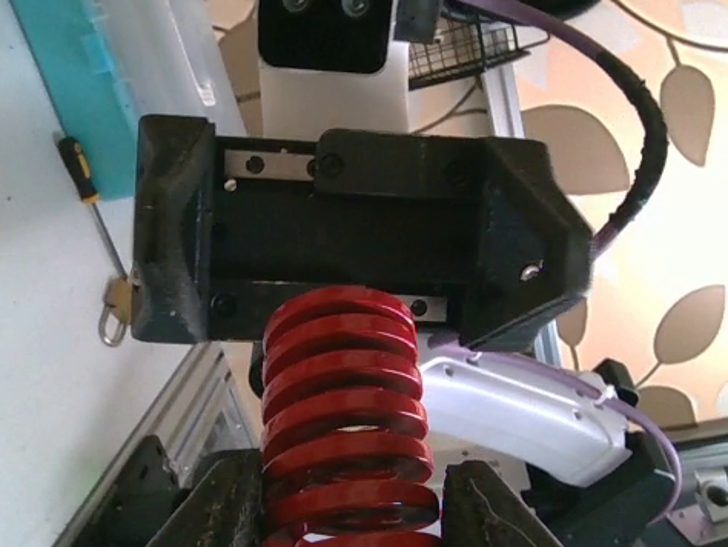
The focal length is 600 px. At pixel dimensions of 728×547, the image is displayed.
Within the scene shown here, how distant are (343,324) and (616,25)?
624 mm

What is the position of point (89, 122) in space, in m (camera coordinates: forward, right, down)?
(0.542, -0.250, -0.138)

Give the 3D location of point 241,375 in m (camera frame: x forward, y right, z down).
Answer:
(0.810, -0.166, 0.139)

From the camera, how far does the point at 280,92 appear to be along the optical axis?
0.182m

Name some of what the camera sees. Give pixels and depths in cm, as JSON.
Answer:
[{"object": "spring", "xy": [344, 446], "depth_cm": 9.0}]

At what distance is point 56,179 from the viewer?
52.6 centimetres

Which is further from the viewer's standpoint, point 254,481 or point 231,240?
point 231,240

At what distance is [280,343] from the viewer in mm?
109

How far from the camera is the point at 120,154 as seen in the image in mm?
548

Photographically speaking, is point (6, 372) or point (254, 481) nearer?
point (254, 481)

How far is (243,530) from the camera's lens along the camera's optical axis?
0.072 metres

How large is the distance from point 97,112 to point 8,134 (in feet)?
0.268

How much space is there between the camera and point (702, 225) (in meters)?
0.673

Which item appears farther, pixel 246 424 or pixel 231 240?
pixel 246 424

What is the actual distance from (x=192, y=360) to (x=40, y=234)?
0.831 ft

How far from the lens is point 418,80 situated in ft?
1.838

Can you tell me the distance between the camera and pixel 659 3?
0.600 metres

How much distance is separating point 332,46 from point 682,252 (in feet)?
2.072
